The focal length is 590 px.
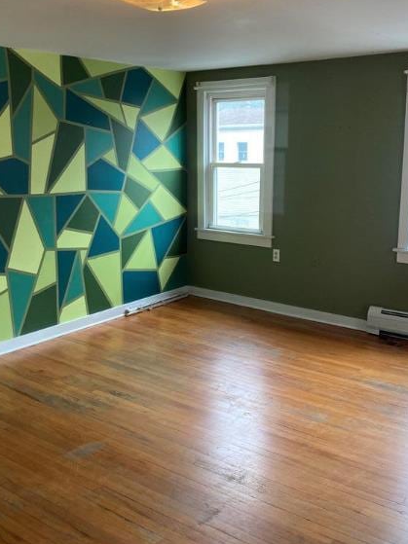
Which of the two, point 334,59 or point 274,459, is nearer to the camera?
point 274,459

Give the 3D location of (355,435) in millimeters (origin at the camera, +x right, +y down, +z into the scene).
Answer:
(811, 873, 3138)

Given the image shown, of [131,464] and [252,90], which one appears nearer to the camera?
[131,464]

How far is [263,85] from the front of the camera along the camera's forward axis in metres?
5.04

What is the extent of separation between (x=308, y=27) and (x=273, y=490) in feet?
8.25

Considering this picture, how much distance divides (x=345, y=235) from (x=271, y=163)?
36.2 inches

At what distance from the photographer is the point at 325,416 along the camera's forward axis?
336 cm

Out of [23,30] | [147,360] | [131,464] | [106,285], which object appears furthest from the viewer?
[106,285]

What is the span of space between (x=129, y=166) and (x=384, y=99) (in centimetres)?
215

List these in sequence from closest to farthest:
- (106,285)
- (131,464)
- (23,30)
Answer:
1. (131,464)
2. (23,30)
3. (106,285)

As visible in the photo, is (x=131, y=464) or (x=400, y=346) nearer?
(x=131, y=464)

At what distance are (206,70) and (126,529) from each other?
4.16 metres

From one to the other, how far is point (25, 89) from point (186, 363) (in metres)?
2.25

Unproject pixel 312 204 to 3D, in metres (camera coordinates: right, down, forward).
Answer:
(0.91, -0.57, 4.96)

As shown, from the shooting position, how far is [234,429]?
320cm

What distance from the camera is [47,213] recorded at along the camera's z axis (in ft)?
14.6

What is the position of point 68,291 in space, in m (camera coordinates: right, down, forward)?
(-1.08, 0.16, 4.72)

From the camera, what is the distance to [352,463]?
287cm

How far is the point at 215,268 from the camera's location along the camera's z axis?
5.72 m

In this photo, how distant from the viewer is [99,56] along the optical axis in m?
4.46

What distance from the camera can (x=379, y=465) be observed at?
2847 mm

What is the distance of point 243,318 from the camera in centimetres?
516

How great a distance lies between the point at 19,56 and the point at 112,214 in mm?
1452
